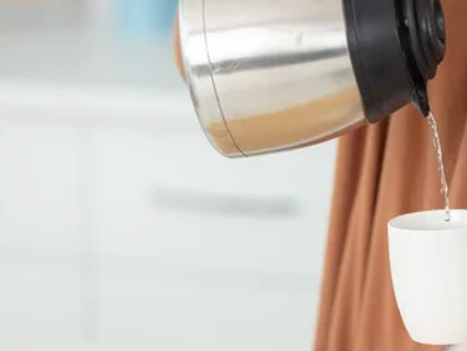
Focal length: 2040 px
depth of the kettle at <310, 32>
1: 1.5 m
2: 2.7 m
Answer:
1
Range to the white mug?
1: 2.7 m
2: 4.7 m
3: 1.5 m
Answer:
3
